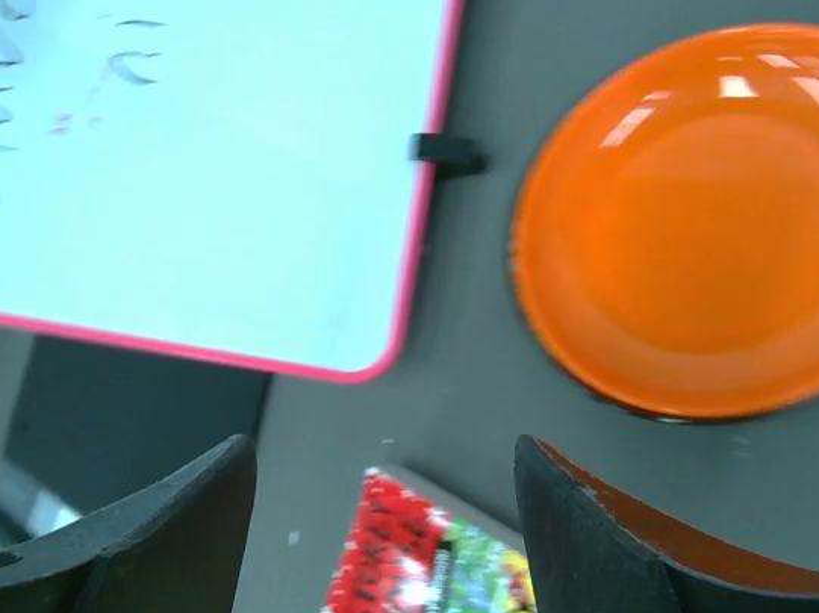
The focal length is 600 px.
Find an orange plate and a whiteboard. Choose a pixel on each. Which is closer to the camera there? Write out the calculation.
Orange plate: at (697, 244), depth ≈ 23.5 cm
Whiteboard: at (179, 176), depth ≈ 29.6 cm
Comparison: 23.5 < 29.6
Answer: orange plate
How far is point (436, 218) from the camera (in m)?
0.325
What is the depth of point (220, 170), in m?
0.297
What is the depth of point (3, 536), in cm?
53.4
